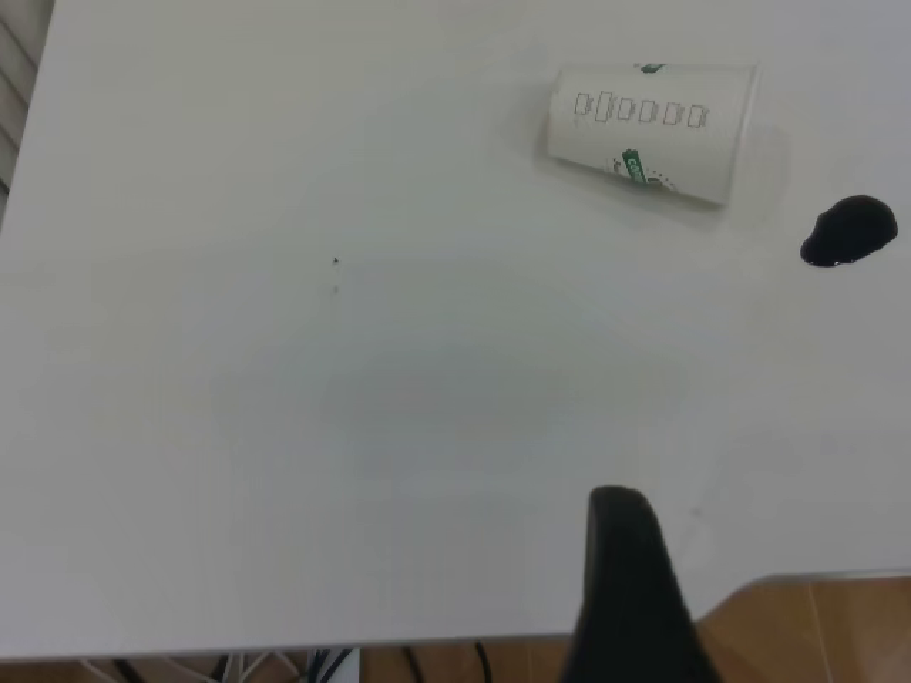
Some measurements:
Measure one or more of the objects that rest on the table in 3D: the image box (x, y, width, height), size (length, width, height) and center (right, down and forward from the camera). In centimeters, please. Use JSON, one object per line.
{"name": "white paper cup", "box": [548, 64, 211, 141], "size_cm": [11.8, 4.6, 10.5], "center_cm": [11.4, -13.4, 52.0]}

